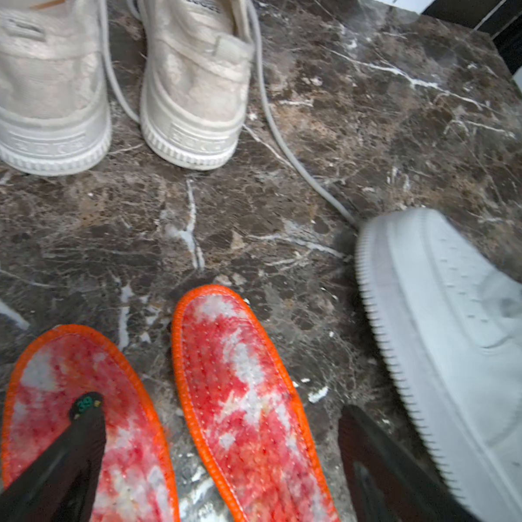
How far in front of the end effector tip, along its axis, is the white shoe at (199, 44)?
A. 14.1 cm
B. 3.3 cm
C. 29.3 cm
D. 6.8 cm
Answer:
A.
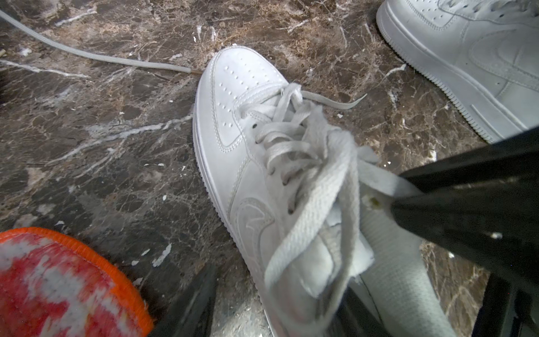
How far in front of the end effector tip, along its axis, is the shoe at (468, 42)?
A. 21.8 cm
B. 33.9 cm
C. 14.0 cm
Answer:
A.
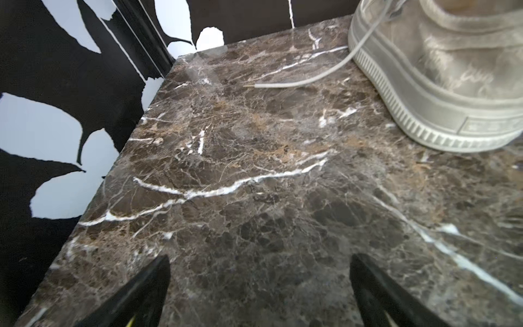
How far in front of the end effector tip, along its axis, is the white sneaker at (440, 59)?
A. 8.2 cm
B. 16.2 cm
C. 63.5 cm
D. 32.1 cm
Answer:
A.
